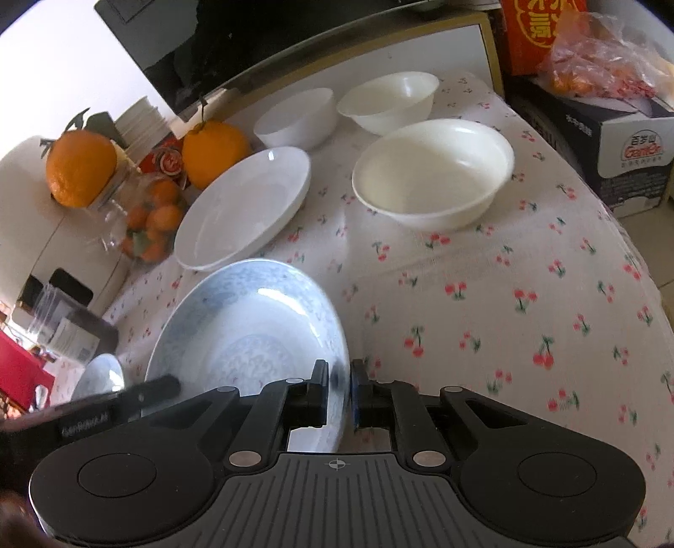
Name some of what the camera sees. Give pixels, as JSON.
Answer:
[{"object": "bag", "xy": [607, 50]}]

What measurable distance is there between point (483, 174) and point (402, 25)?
0.311 metres

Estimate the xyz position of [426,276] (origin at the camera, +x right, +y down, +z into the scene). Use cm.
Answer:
(5.8, -1.0, 20.1)

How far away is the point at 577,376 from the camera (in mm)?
127

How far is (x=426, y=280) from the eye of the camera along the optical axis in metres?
0.200

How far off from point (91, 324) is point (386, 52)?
53.0 centimetres

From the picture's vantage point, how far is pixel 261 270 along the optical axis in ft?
0.618

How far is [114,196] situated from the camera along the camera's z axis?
30.6 centimetres

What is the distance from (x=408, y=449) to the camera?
6.1 centimetres

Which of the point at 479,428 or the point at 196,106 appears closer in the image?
the point at 479,428

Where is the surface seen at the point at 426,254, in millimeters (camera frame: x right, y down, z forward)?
(61, -26, 210)

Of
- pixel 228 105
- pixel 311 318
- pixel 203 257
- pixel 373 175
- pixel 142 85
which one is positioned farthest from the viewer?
pixel 142 85

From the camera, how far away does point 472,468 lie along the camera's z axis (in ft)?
0.167

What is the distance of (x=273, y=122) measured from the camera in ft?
1.225

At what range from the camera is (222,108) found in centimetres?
40.3

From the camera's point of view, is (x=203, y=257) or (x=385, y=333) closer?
(x=385, y=333)

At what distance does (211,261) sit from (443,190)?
237 millimetres

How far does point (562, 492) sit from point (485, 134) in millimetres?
231
